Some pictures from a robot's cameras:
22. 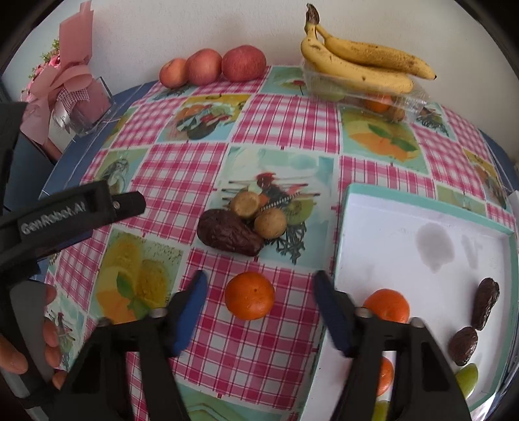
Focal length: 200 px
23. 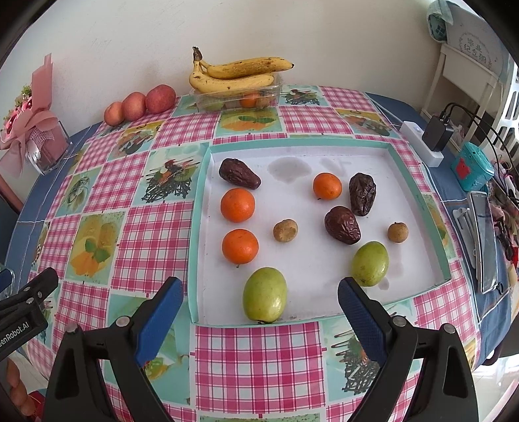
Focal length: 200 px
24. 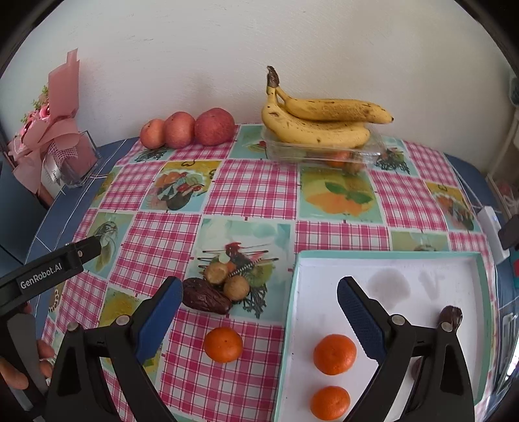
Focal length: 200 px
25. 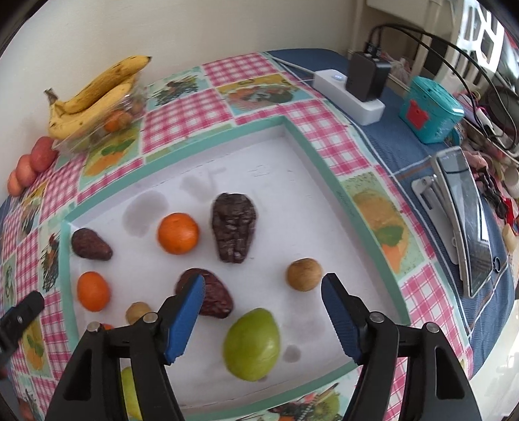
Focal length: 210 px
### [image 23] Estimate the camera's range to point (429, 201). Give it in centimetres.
It's 24.5 centimetres away.

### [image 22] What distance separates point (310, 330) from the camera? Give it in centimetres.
13.6 centimetres, roughly.

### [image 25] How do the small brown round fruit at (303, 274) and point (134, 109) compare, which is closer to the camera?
The small brown round fruit at (303, 274) is nearer.

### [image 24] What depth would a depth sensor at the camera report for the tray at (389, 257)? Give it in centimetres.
The tray at (389, 257) sits about 18.3 centimetres away.

